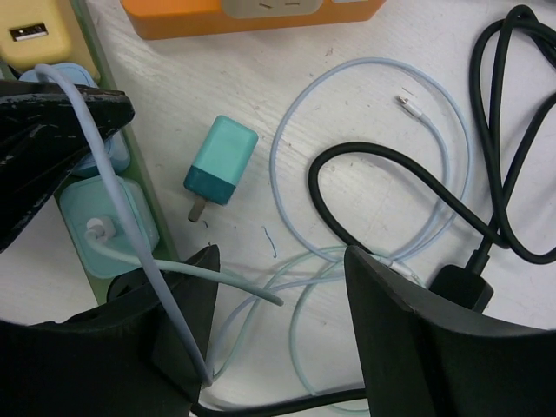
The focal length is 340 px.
1. Looking through the camera, how would the light blue plug seen at (116,149) have to move, left/right, up/down and forward/back, to end up at the green power strip seen at (165,251)?
(A) right: 0.001m, then down: 0.052m, then forward: 0.059m (B) right: 0.001m, then up: 0.052m, then forward: 0.059m
A
2. Which way, left or right, should the teal USB plug seen at (215,173) be dragged across the image to reach the light blue plug seen at (116,149)?
(A) right (B) left
B
3. Does a forward translation of 0.06m leave the gripper's fingertips short of the point level with the orange USB hub?
(A) Yes (B) No
A
